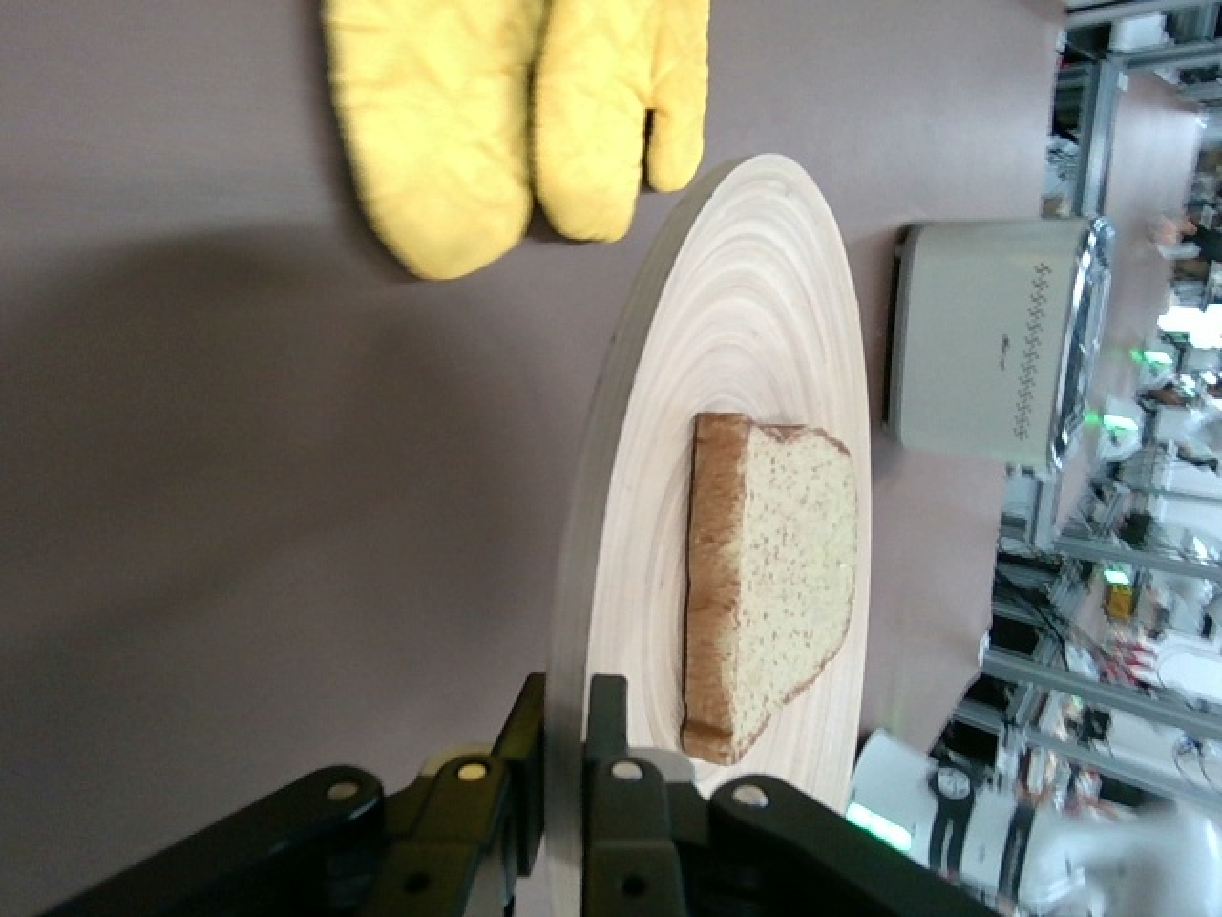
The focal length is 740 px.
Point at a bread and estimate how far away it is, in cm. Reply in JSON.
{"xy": [774, 488], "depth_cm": 26.1}
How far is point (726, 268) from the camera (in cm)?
23.3
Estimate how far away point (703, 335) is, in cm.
23.3
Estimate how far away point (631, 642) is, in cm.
21.7
